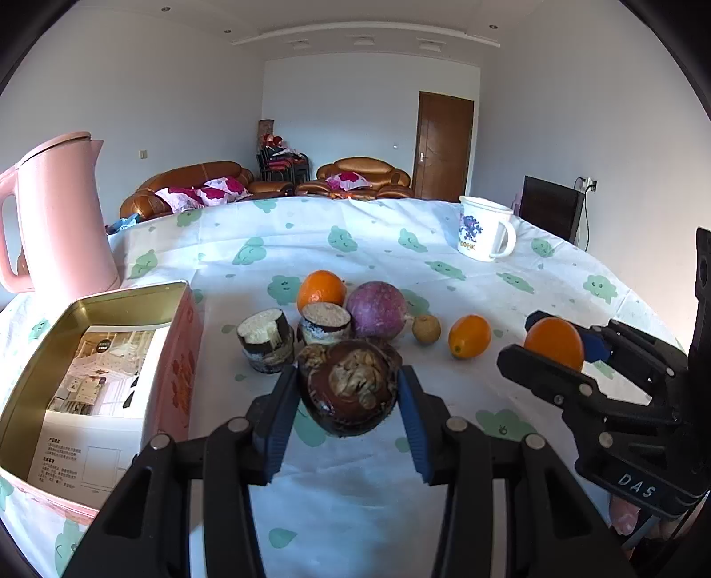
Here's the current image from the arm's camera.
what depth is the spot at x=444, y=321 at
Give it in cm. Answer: Around 25.4 cm.
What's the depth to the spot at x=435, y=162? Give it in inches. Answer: Around 146.1 in.
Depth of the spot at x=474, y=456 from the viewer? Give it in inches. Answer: Around 2.4 in.
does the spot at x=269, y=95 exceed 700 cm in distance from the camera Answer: No.
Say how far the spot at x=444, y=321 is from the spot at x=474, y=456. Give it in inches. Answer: Around 8.0 in.
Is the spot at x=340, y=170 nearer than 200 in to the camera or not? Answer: Yes.
